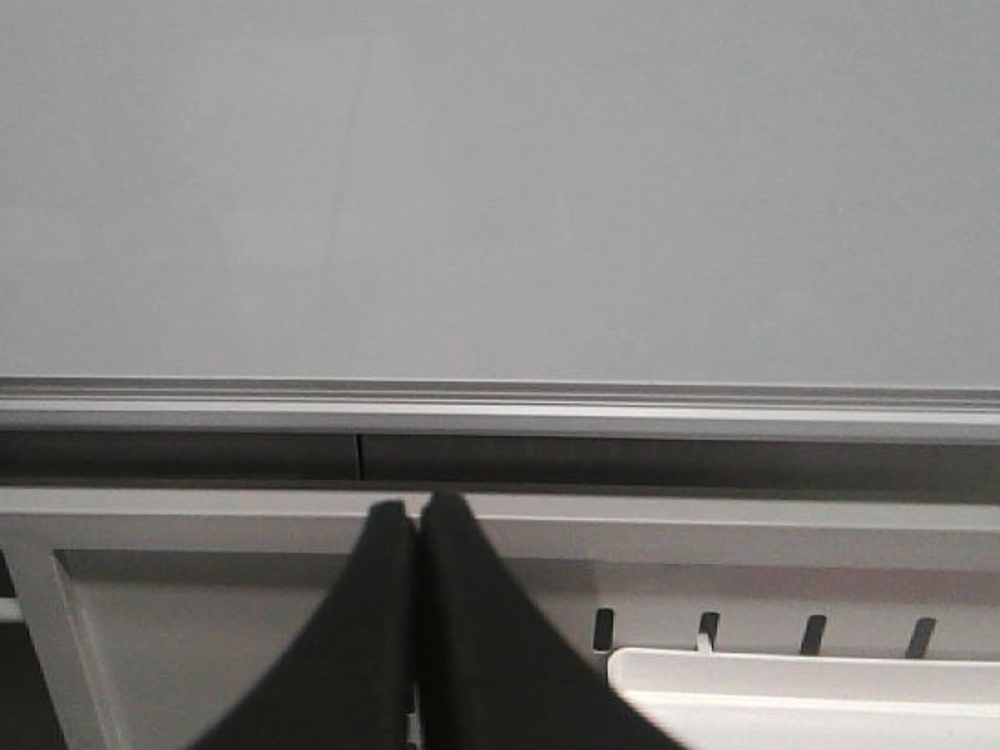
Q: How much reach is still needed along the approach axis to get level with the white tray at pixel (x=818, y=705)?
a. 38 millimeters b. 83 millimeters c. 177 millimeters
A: c
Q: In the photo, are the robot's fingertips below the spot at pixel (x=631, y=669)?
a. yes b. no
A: b
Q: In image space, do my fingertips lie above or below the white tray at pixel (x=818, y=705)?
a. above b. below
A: a
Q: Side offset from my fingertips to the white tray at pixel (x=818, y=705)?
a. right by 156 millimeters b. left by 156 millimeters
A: a
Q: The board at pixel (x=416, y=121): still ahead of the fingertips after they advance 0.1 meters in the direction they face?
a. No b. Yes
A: b
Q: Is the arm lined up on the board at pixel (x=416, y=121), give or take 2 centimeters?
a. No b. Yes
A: a
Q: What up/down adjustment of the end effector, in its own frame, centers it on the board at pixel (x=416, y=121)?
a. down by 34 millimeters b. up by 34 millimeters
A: b
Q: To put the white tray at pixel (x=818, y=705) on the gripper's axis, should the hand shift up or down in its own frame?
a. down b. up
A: a
